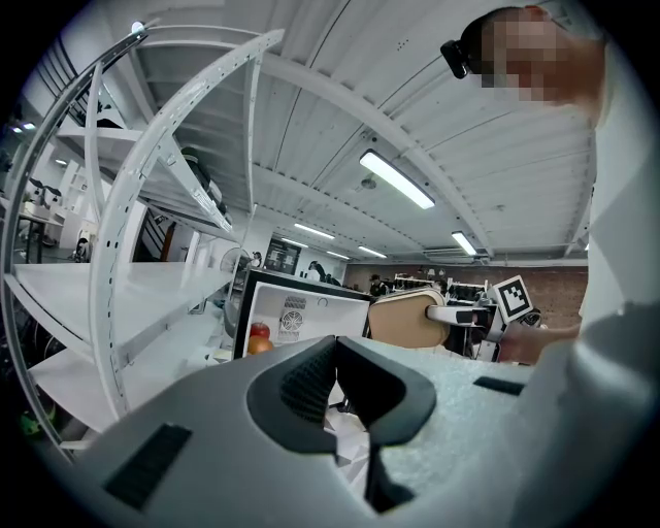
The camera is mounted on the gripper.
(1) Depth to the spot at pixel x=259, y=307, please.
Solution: 0.533 m
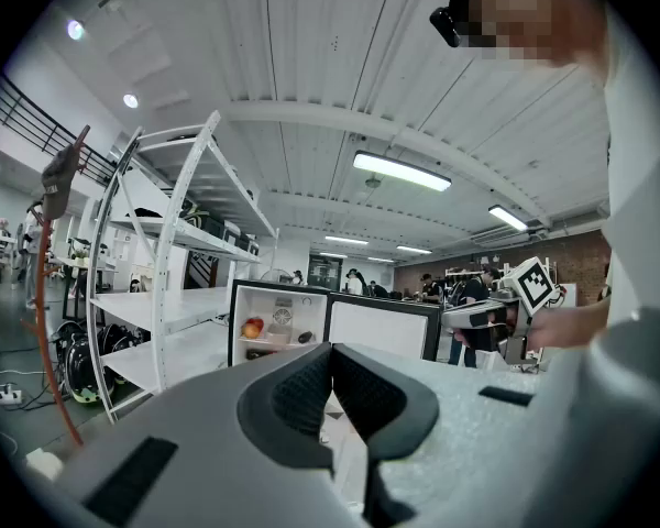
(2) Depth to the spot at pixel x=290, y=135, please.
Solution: 1.640 m
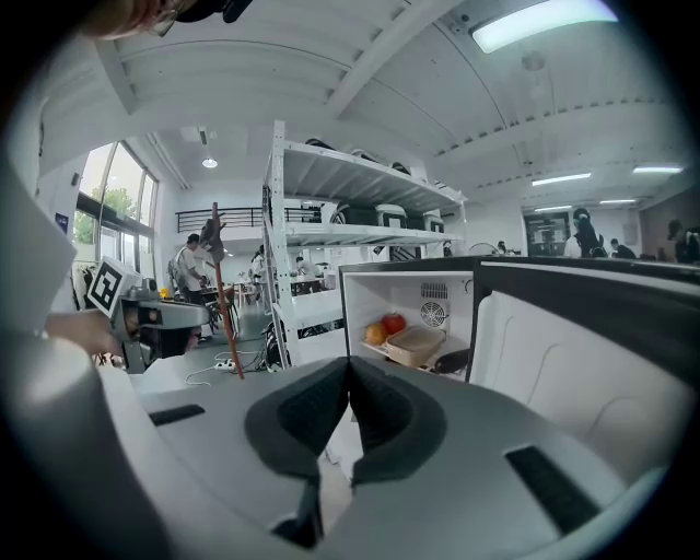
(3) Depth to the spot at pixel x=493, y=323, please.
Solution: 0.136 m
